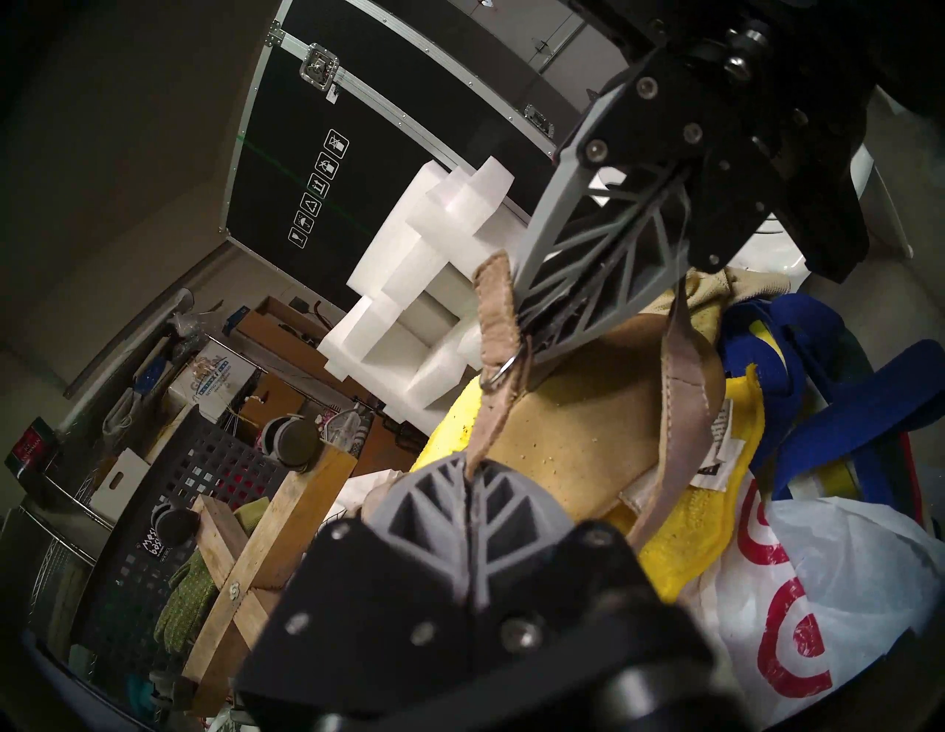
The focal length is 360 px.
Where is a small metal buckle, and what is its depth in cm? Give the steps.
Location: (493, 382)
Edge pixels: (480, 387), (524, 353)
Span in pixels = sqrt((524 - 480)^2 + (387 - 353)^2) = 56 px
Actual span ≈ 1.7 cm
Distance = focal length * actual span / span in pixels = 360 * 1.7 / 56 = 10.9 cm
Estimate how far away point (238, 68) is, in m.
2.256
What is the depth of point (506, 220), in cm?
84.0
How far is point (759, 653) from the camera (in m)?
0.087
